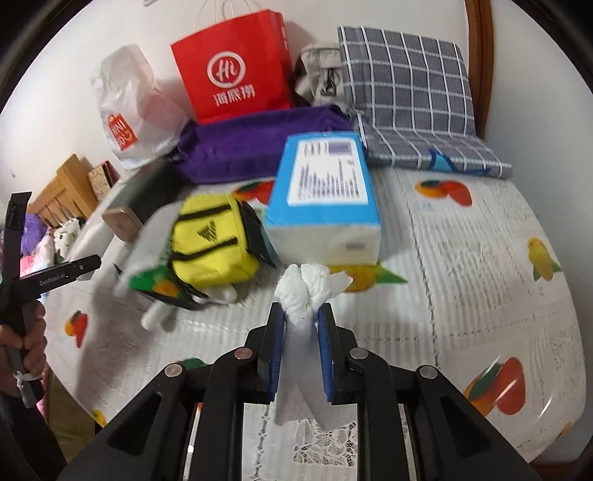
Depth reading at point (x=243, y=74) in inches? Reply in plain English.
Its depth is about 13.8 in.
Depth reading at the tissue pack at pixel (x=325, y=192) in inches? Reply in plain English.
Its depth is about 7.1 in.
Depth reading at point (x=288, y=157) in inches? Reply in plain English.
Its depth is about 8.9 in.
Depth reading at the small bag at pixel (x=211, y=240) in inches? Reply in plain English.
Its depth is about 7.5 in.
